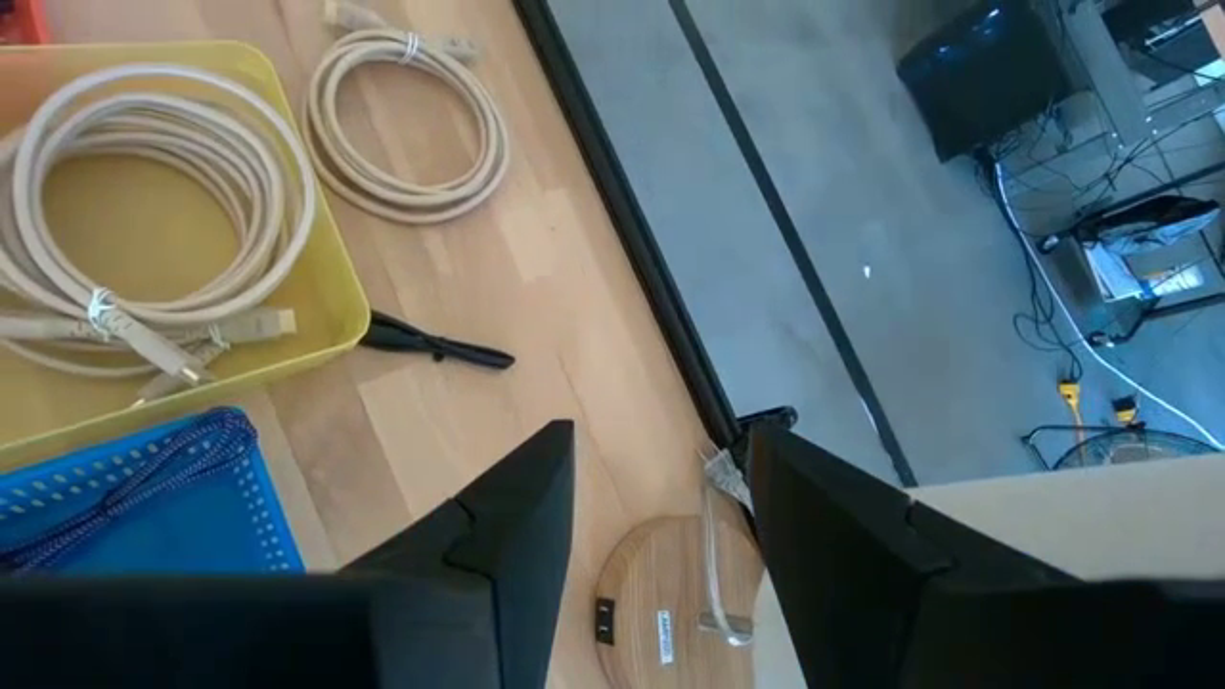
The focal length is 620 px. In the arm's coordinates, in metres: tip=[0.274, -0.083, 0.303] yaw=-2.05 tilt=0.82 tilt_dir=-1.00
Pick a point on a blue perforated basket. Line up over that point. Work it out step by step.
Blue perforated basket: pixel (211, 529)
Going straight down, the gripper lands at: (378, 518)
Error right in the picture: about -0.087 m
Error up in the picture: about -0.008 m
Picture right, in the arm's axes = (cos(yaw), sin(yaw)) = (cos(-2.05), sin(-2.05)) = (-0.461, -0.887)
Picture up, in the arm's axes = (-sin(yaw), cos(yaw)) = (0.887, -0.461)
Move = error right * picture right + error up * picture up = -0.087 * (-0.461, -0.887) + (-0.008) * (0.887, -0.461) = (0.033, 0.081) m
Target = tip + move = (0.274, -0.083) + (0.033, 0.081) = (0.307, -0.002) m
Distance to move = sqrt(0.033^2 + 0.081^2) = 0.087 m
Lined up already (within 0.02 m)? 0.087 >= 0.02, so no
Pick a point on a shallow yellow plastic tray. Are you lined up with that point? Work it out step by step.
Shallow yellow plastic tray: pixel (142, 230)
Going straight down, the gripper lands at: (378, 518)
Error right in the picture: about -0.150 m
Error up in the picture: about 0.155 m
Picture right, in the arm's axes = (cos(yaw), sin(yaw)) = (cos(-2.05), sin(-2.05)) = (-0.461, -0.887)
Picture up, in the arm's axes = (-sin(yaw), cos(yaw)) = (0.887, -0.461)
Move = error right * picture right + error up * picture up = -0.150 * (-0.461, -0.887) + 0.155 * (0.887, -0.461) = (0.207, 0.062) m
Target = tip + move = (0.274, -0.083) + (0.207, 0.062) = (0.481, -0.021) m
Distance to move = sqrt(0.207^2 + 0.062^2) = 0.216 m
Lined up (within 0.02 m)? 0.216 >= 0.02, so no
